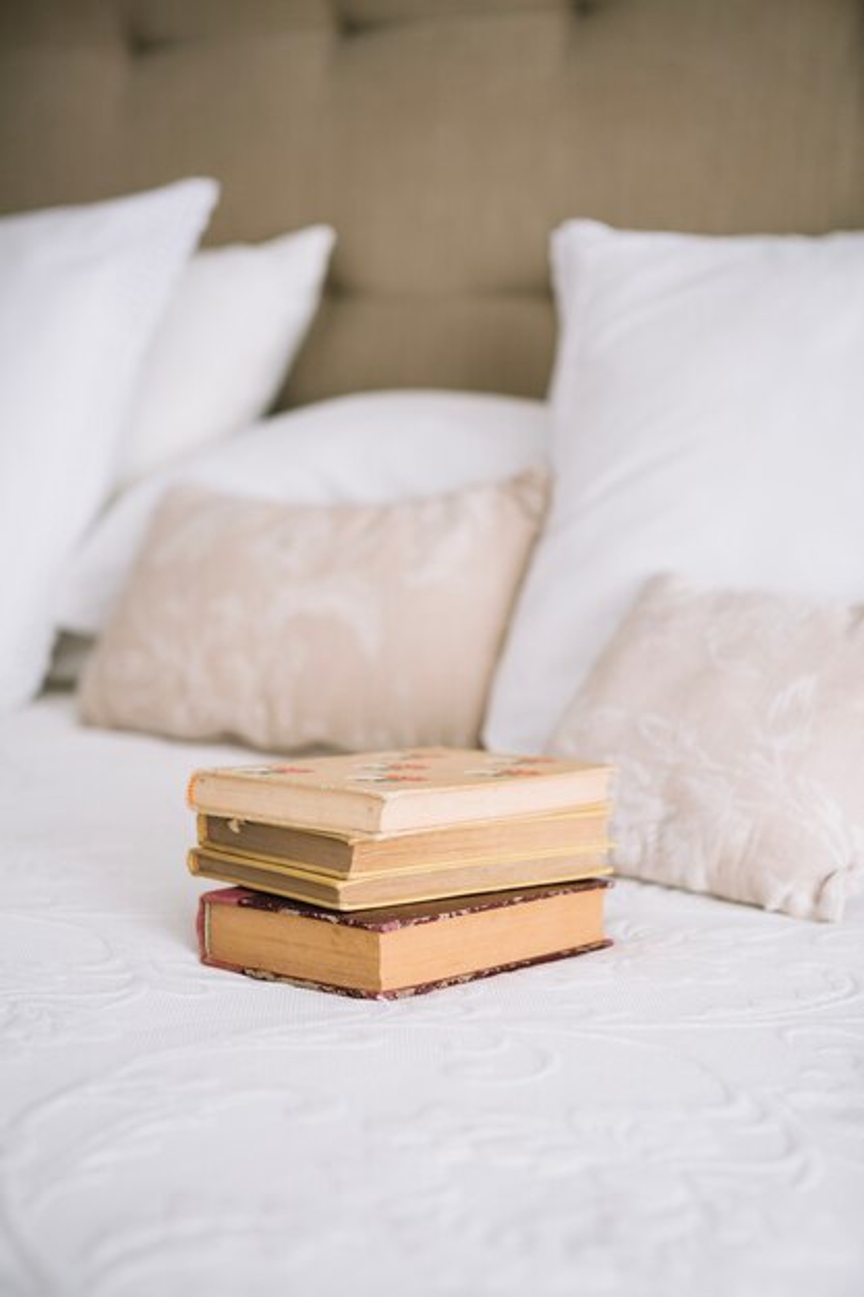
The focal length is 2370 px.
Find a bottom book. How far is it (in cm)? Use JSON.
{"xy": [398, 937], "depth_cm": 120.0}
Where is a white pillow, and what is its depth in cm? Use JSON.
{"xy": [320, 471], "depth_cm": 204.0}
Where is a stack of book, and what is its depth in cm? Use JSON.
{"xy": [400, 869], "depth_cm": 121.8}
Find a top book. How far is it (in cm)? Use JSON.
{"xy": [396, 790], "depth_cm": 121.0}
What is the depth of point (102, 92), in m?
2.515
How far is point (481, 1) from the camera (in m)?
2.220
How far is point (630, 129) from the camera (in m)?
2.120
